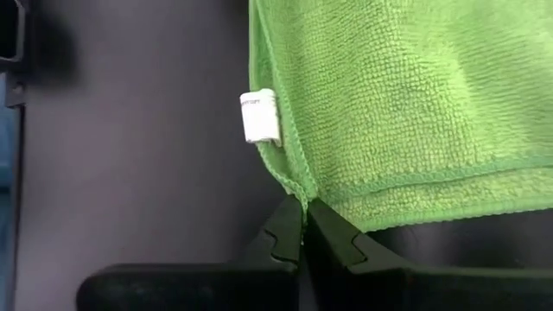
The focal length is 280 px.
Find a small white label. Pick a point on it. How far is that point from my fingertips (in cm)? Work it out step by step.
Where the fingertips would meet: at (303, 204), depth ~ 10.9 cm
Small white label: at (260, 115), depth ~ 12.0 cm
Ahead = object depth - fingertip depth = 12.0 - 10.9 = 1.1 cm
Right of the fingertips ~ -1.7 cm
Down from the fingertips ~ -3.6 cm
Total distance = sqrt(ahead**2 + right**2 + down**2) = sqrt(1.1**2 + (-1.7)**2 + (-3.6)**2) = 4.1 cm
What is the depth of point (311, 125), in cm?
12.2
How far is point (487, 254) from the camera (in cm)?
10.3
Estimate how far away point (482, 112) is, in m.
0.109
